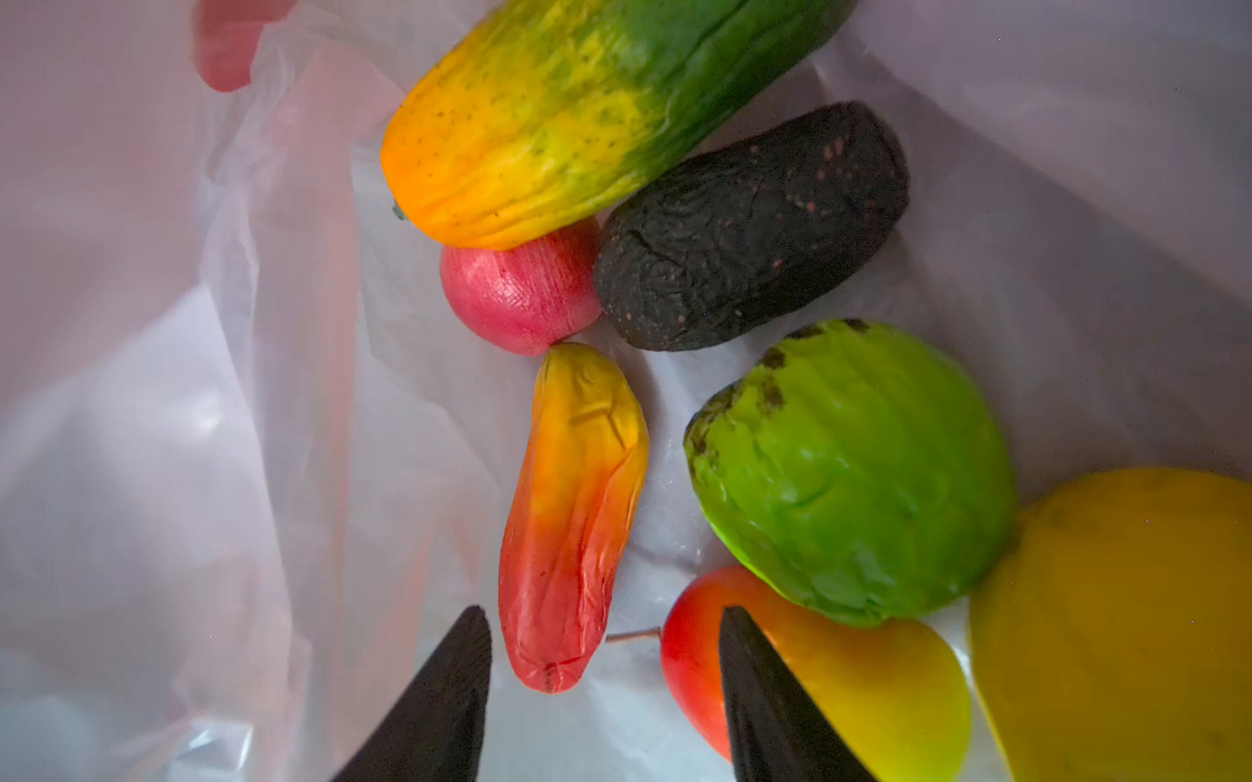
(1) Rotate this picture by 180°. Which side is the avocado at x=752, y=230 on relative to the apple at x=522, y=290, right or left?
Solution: left
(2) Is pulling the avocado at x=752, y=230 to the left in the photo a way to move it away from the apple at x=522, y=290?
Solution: no
